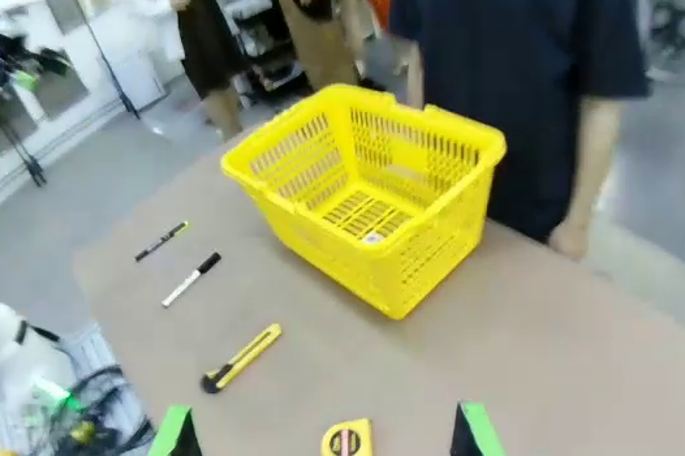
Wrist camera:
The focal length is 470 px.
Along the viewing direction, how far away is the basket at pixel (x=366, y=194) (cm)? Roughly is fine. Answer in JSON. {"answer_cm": 84}
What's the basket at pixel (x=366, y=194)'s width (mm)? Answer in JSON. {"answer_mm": 373}
